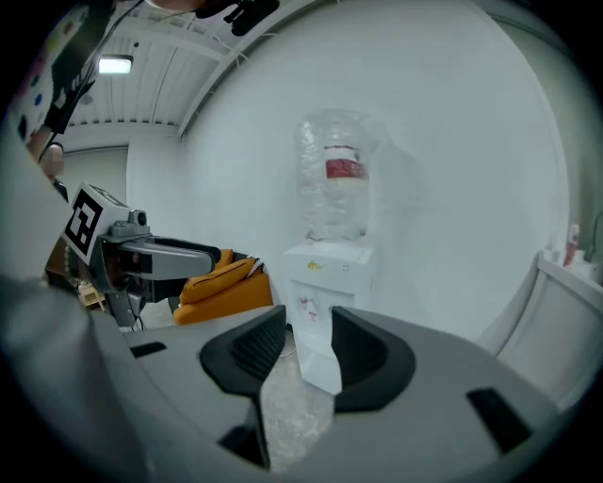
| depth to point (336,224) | 17.3 in |
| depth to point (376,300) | 24.9 in |
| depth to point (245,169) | 38.6 in |
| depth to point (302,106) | 25.1 in |
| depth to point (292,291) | 20.9 in |
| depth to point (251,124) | 34.7 in |
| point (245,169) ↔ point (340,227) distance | 36.8 in |
